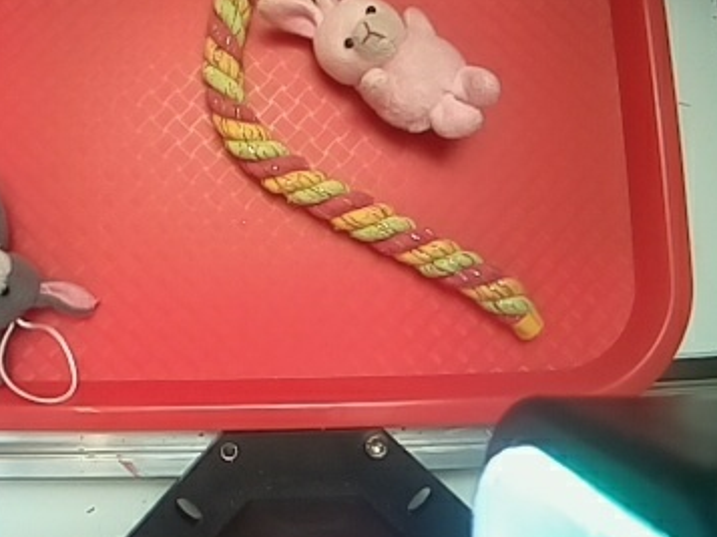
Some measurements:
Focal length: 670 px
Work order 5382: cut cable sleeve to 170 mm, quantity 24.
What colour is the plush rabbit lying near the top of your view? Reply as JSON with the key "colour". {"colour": "pink"}
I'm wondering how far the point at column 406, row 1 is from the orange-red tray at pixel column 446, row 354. Looks like 0.162 m.
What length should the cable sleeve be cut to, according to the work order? 170 mm
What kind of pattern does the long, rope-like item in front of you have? It has twisted diagonal stripes in several colours.
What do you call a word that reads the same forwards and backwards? A palindrome
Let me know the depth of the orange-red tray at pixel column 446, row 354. About 0.308 m.
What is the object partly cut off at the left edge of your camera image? It is a grey plush toy animal with a pink-lined ear and a loop of white string.
